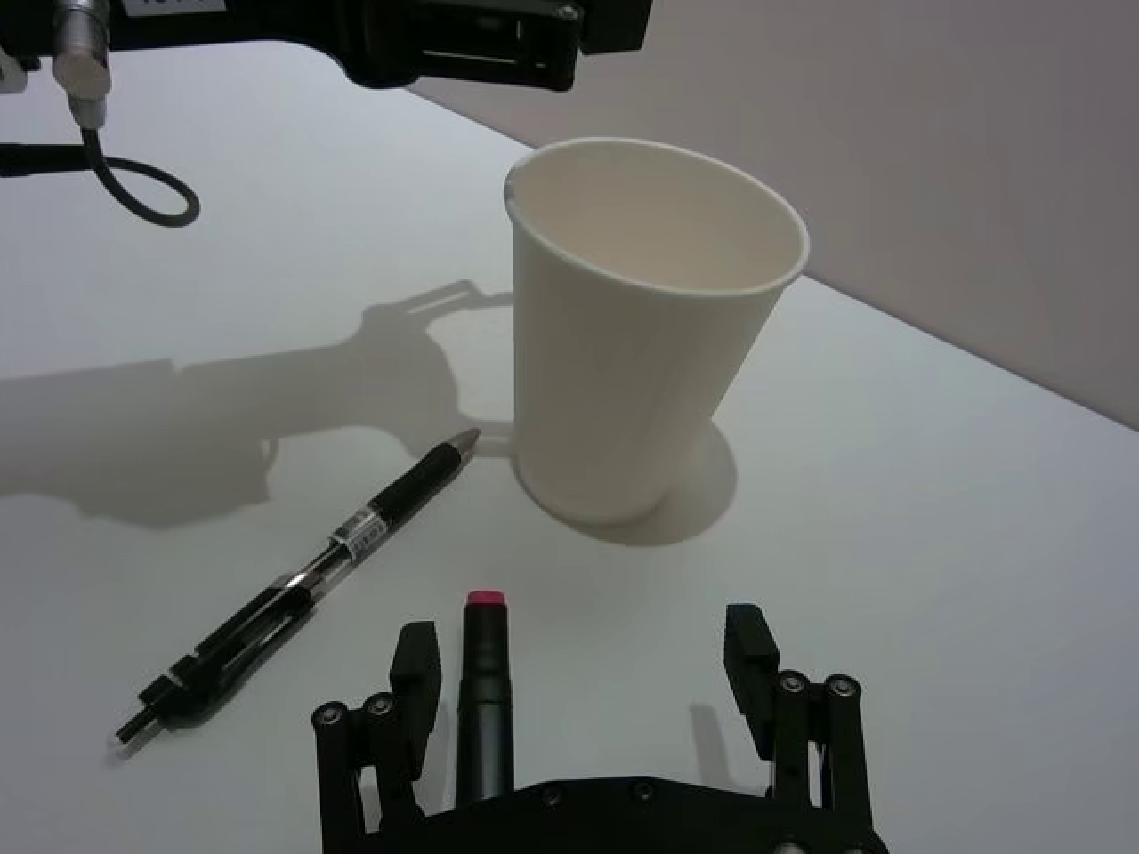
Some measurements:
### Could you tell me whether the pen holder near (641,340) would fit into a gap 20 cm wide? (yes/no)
Yes.

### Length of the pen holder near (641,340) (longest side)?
About 12.2 cm.

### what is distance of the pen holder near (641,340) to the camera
About 18.0 cm.

